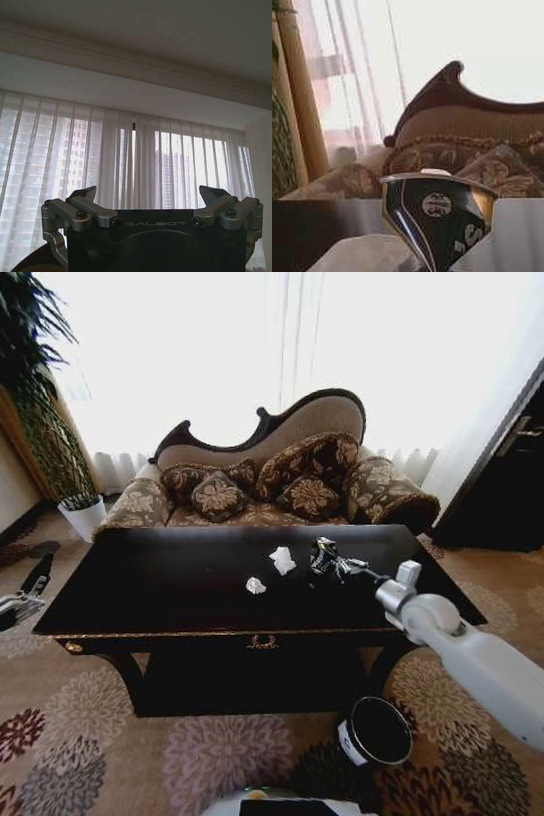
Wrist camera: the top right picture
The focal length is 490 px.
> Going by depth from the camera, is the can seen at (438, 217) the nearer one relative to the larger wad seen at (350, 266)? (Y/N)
Y
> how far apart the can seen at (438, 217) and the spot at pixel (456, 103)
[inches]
62.7in
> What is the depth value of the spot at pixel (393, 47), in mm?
2521mm
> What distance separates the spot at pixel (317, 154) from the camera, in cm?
281.4cm
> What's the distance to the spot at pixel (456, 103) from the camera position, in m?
1.802m
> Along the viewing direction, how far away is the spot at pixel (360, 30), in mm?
2597mm
